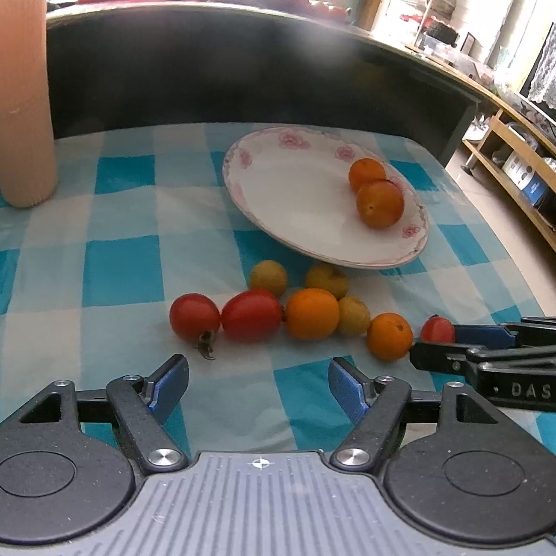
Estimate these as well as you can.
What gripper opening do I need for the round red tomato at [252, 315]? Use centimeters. 3.5 cm
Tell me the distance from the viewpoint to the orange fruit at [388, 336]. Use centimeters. 18.8 cm
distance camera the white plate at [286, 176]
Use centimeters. 28.1 cm
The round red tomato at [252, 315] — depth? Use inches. 7.0 in
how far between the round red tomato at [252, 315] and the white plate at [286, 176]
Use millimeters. 158 mm
